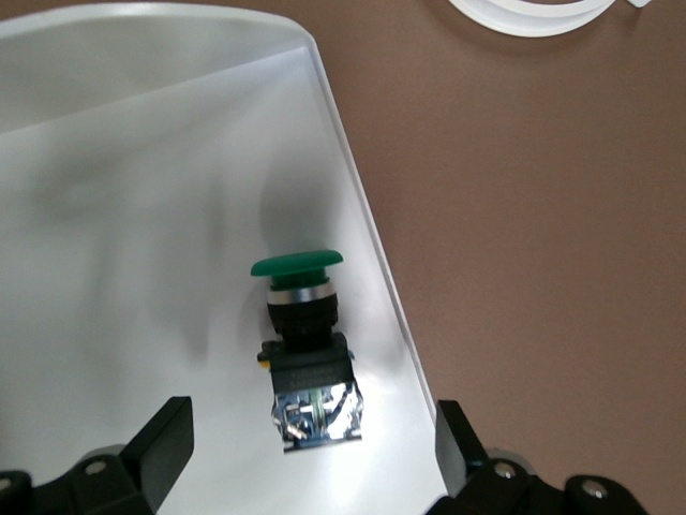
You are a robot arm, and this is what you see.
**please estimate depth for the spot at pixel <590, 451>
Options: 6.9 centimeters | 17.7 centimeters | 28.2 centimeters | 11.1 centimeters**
28.2 centimeters

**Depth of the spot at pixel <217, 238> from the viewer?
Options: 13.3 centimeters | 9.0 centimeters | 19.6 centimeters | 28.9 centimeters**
19.6 centimeters

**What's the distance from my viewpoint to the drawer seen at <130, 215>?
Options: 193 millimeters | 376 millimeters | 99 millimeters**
193 millimeters

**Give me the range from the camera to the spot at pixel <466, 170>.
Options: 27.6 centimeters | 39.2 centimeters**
27.6 centimeters

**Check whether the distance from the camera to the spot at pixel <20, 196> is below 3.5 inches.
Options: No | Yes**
No

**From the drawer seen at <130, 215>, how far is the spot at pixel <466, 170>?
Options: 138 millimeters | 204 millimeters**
204 millimeters

